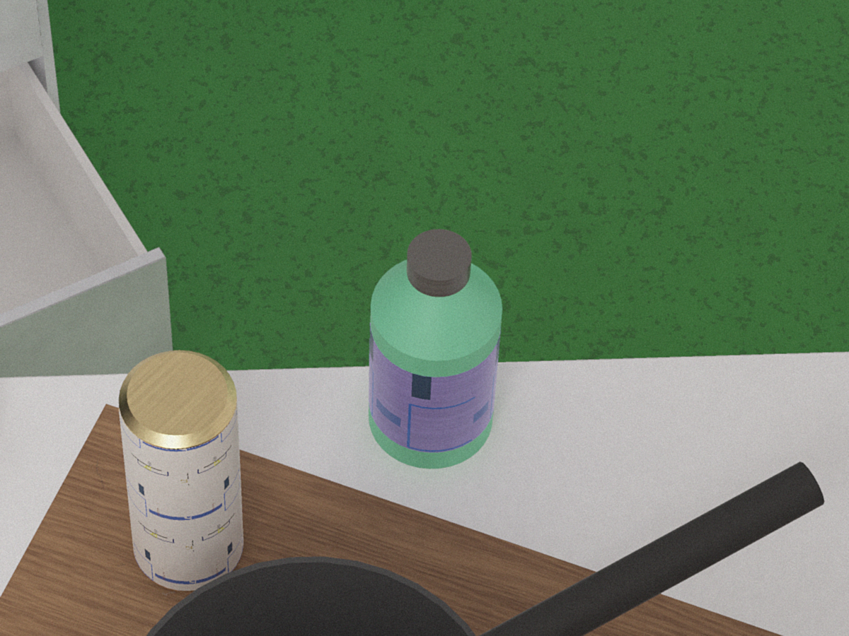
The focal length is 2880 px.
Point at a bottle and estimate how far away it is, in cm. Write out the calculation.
Location: (434, 354)
Edge pixels: (370, 346), (498, 351)
Size in the image = sqrt((498 - 370)^2 + (351 - 346)^2) = 128 px
Real size: about 6.1 cm
Depth = focal length * real size / size in the image = 2880 * 6.1 / 128 = 137.2 cm
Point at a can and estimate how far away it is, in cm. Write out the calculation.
Location: (182, 468)
Edge pixels: (126, 474), (239, 466)
Size in the image = sqrt((239 - 126)^2 + (474 - 466)^2) = 113 px
Real size: about 5.2 cm
Depth = focal length * real size / size in the image = 2880 * 5.2 / 113 = 132.5 cm
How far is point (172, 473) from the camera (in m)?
1.292
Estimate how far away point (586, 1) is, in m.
2.675
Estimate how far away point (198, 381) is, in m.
1.291
